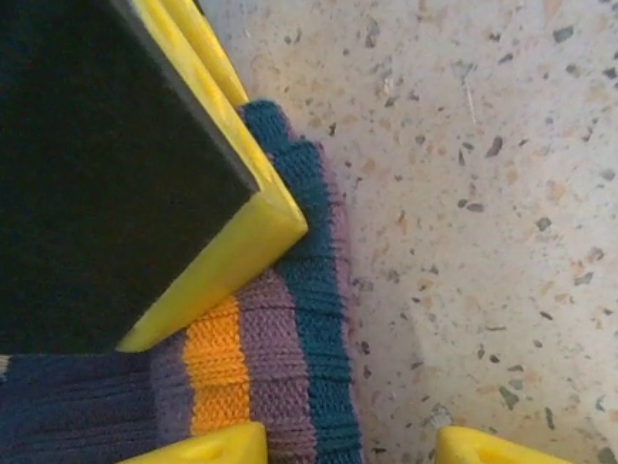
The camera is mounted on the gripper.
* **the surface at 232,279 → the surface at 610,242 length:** 6 centimeters
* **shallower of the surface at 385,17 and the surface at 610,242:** the surface at 610,242
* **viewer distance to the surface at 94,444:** 14 centimeters
